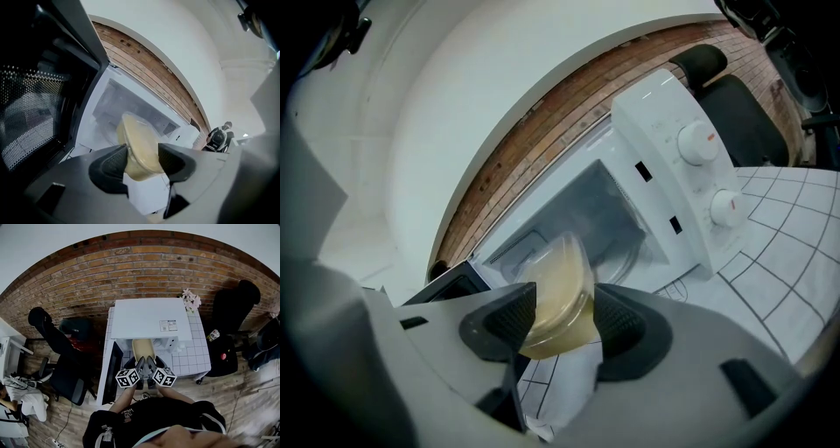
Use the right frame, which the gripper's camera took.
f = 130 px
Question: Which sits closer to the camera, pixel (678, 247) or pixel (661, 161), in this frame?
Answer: Pixel (661, 161)

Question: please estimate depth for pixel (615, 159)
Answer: 5.3 inches

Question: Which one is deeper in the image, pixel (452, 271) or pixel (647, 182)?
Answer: Pixel (452, 271)

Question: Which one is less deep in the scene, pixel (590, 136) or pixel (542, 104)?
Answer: Pixel (590, 136)

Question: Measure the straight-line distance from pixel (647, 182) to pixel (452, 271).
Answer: 13.2 inches

